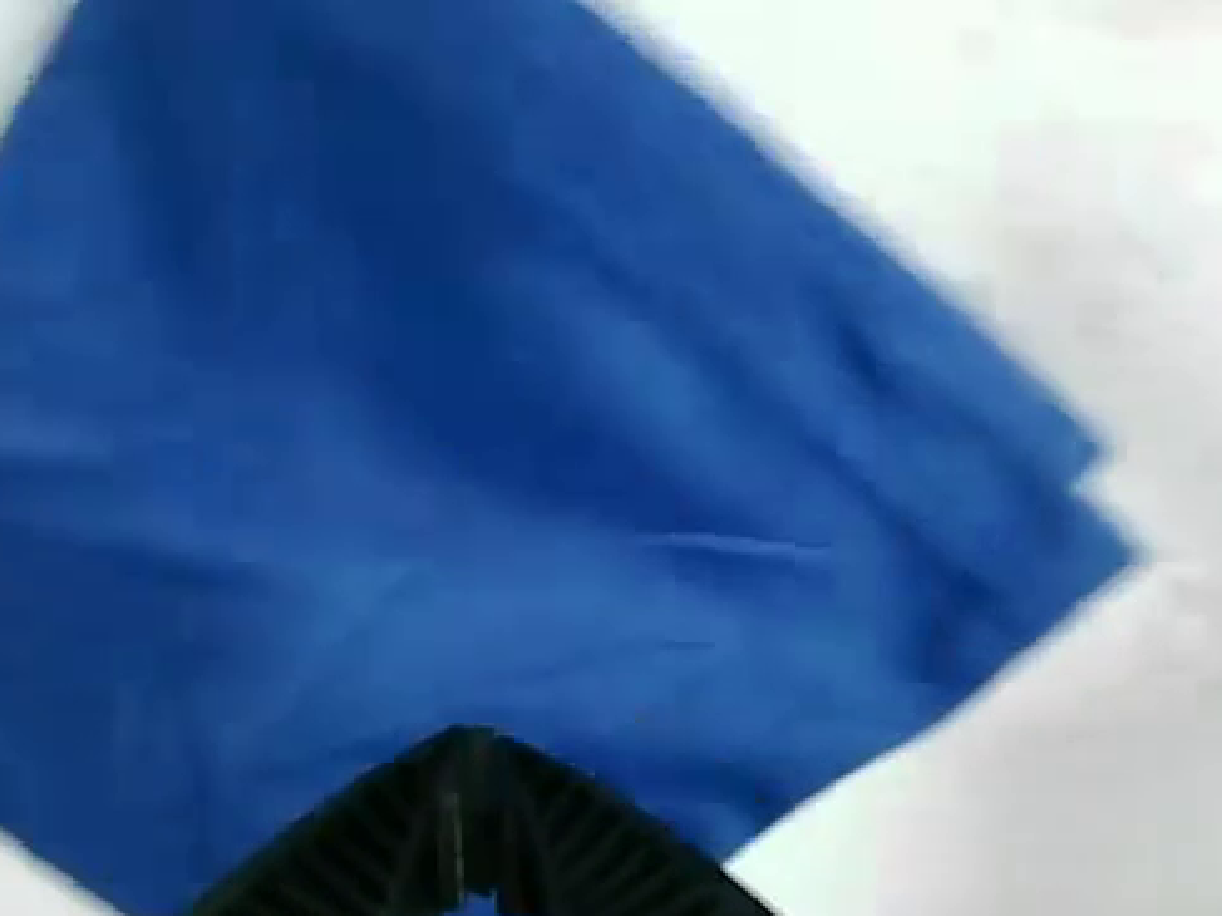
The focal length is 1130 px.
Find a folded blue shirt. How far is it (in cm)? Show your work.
Pixel: (455, 427)
Opposite edges: (120, 913), (726, 119)
Size in pixels = √((726 − 120)² + (913 − 119)²) = 999 px
Physical size ≈ 17.7 cm
Depth = focal length × physical size / size in pixels = 1130 × 17.7 / 999 = 20.0 cm
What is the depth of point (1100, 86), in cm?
16.6
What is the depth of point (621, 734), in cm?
20.4
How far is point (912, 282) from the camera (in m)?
0.177
